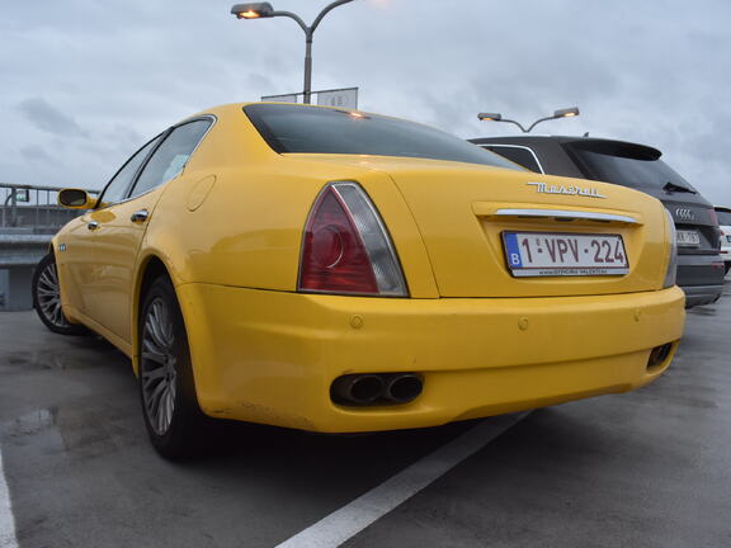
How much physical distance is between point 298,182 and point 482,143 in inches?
159

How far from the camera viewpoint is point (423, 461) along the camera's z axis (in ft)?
8.54

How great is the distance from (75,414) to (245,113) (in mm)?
1610

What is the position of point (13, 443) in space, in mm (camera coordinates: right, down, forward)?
(-1429, 688, 2694)

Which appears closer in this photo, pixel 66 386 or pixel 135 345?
pixel 135 345

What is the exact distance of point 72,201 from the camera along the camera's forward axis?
14.3 ft

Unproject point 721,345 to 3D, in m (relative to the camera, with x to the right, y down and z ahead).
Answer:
(3.04, 0.61, 5.78)

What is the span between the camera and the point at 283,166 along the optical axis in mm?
2198

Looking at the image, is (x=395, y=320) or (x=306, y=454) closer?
(x=395, y=320)

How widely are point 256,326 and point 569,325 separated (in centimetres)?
98

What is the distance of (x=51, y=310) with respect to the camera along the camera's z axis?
16.7 ft

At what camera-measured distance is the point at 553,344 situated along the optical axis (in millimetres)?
2107

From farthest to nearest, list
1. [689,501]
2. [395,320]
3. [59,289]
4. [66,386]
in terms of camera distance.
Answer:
[59,289]
[66,386]
[689,501]
[395,320]

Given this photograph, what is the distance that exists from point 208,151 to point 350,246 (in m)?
1.08

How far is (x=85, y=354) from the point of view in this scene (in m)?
4.51

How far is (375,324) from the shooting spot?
1.85 m

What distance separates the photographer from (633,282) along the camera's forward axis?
250cm

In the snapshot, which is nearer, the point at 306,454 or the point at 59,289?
the point at 306,454

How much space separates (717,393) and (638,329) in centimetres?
199

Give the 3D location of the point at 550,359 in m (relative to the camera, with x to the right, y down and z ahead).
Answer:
(0.58, 0.27, 2.10)

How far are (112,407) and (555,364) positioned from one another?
2.16 meters

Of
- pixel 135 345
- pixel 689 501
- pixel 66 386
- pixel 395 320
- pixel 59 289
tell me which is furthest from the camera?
pixel 59 289

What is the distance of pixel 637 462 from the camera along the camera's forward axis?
107 inches
